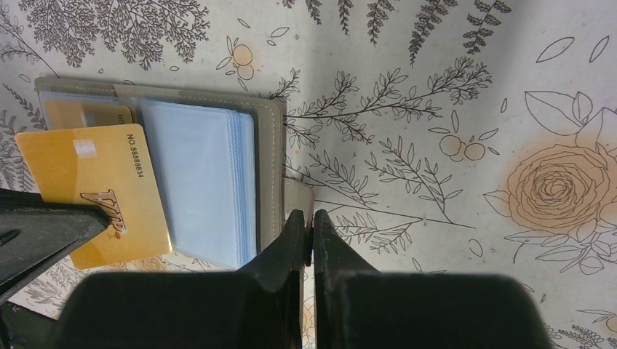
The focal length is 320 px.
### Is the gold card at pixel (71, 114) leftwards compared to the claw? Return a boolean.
true

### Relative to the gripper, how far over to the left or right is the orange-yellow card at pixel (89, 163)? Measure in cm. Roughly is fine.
left 11 centimetres

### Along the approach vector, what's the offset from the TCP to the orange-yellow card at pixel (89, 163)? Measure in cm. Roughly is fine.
approximately 3 centimetres

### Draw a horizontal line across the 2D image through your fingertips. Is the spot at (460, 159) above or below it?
above

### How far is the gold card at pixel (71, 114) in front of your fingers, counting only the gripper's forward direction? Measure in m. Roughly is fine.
approximately 0.06 metres

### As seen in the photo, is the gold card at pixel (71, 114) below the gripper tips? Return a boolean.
false

